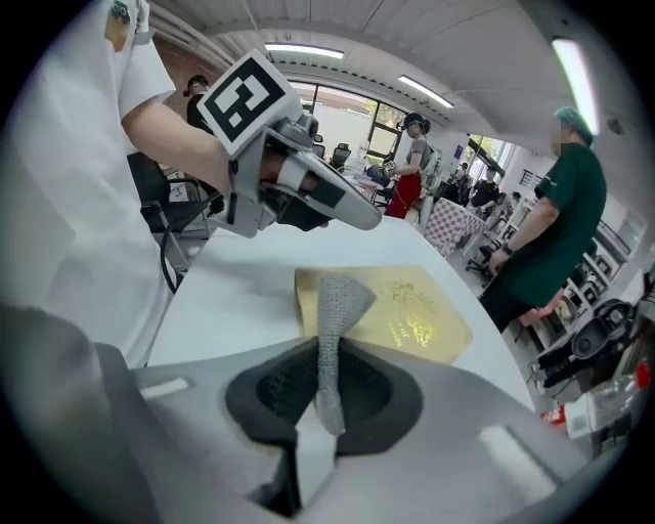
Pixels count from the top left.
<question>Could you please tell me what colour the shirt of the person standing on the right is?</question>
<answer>The shirt is dark green.</answer>
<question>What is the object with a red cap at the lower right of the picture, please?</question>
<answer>A clear plastic bottle.</answer>
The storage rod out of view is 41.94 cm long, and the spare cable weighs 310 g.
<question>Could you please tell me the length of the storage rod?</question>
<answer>The storage rod is 41.94 cm long.</answer>
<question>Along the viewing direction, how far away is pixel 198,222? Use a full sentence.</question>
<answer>The z-distance from the camera to pixel 198,222 is 1.634 m.</answer>
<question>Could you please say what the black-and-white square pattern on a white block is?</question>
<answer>A fiducial marker.</answer>
